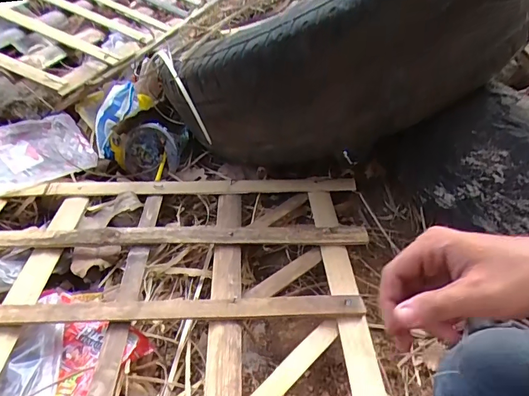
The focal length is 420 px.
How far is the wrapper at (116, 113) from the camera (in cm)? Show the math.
Edge pixels: (132, 83), (99, 156)
Actual size: about 12.3 cm
Size in pixels = sqrt((132 - 99)^2 + (156 - 83)^2) = 80 px
Distance = focal length * actual size / size in pixels = 420 * 12.3 / 80 = 64.6 cm
